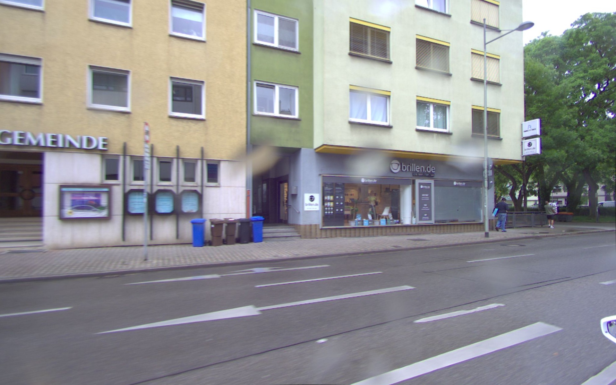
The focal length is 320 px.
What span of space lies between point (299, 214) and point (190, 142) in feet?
17.0

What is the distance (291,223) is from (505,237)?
9.71 metres

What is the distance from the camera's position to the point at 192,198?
1187cm

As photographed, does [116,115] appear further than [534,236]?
No

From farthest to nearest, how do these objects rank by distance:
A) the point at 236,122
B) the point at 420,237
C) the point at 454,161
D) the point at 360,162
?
the point at 454,161, the point at 360,162, the point at 420,237, the point at 236,122

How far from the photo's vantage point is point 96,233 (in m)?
10.7

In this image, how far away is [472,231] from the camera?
52.5 ft

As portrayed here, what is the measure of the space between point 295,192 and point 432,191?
7.55 metres

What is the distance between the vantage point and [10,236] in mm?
11229

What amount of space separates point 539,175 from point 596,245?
106 ft

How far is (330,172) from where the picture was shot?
14.2 m

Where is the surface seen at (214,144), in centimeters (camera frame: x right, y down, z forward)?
(-369, -186, 1222)

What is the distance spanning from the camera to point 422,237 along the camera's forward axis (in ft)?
44.8

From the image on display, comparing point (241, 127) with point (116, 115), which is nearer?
point (116, 115)

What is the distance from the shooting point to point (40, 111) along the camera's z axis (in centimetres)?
1014

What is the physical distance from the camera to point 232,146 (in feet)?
40.9

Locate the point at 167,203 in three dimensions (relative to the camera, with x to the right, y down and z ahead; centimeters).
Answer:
(-519, 30, 1148)

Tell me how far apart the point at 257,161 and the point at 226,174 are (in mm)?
6423

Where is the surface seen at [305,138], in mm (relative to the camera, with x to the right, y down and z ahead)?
(-197, -2371, 13804)

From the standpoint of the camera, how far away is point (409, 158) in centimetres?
1594

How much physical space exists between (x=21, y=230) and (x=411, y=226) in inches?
643

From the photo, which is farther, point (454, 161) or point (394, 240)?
point (454, 161)

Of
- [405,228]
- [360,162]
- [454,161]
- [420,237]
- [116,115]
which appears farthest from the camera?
[454,161]
